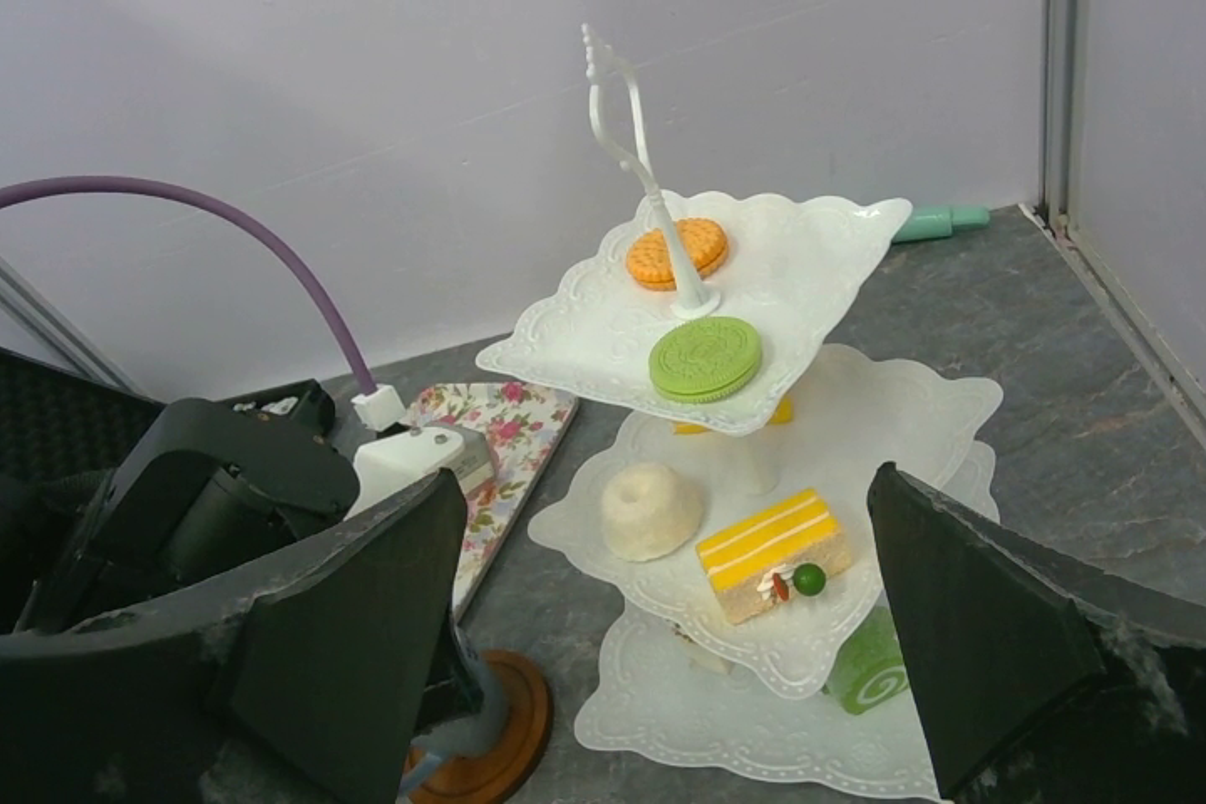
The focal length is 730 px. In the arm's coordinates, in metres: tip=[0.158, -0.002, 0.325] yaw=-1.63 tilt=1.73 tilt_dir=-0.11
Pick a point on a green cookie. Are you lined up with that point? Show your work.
Green cookie: at (704, 360)
Spot straight below the gripper: below the image
Offset right in the image ≈ -0.006 m
Offset up in the image ≈ 0.119 m
Image right, in the arm's axes = (cos(yaw), sin(yaw)) = (cos(-1.63), sin(-1.63)) = (-0.059, -0.998)
Image up, in the arm's axes = (-sin(yaw), cos(yaw)) = (0.998, -0.059)
Move = offset right × image right + offset up × image up = -0.006 × (-0.059, -0.998) + 0.119 × (0.998, -0.059) = (0.119, -0.001) m
Goal = tip + move = (0.158, -0.002) + (0.119, -0.001) = (0.277, -0.003) m
Distance to move = √(0.119² + (-0.001)²) = 0.119 m
Lined up (within 0.02 m)? 0.119 ≥ 0.02, so no
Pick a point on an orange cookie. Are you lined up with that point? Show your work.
Orange cookie: at (704, 238)
Spot straight below the gripper: below the image
Offset right in the image ≈ -0.001 m
Offset up in the image ≈ 0.202 m
Image right, in the arm's axes = (cos(yaw), sin(yaw)) = (cos(-1.63), sin(-1.63)) = (-0.059, -0.998)
Image up, in the arm's axes = (-sin(yaw), cos(yaw)) = (0.998, -0.059)
Move = offset right × image right + offset up × image up = -0.001 × (-0.059, -0.998) + 0.202 × (0.998, -0.059) = (0.202, -0.011) m
Goal = tip + move = (0.158, -0.002) + (0.202, -0.011) = (0.360, -0.013) m
Distance to move = √(0.202² + (-0.011)²) = 0.202 m
Lined up (within 0.02 m)? 0.202 ≥ 0.02, so no
